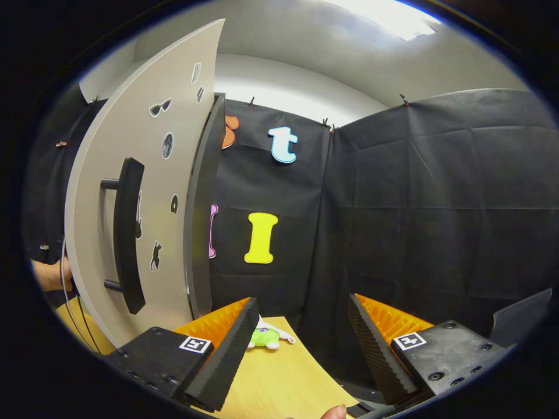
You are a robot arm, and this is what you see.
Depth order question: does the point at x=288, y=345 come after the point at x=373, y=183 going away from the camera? no
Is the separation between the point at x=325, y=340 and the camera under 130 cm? yes
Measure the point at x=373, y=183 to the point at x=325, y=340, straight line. Between the point at x=373, y=183 and the point at x=325, y=340, the distance is 109.7 cm.
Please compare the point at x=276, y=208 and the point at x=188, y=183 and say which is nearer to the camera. In the depth comparison of the point at x=276, y=208 and the point at x=188, y=183, the closer one is the point at x=188, y=183.
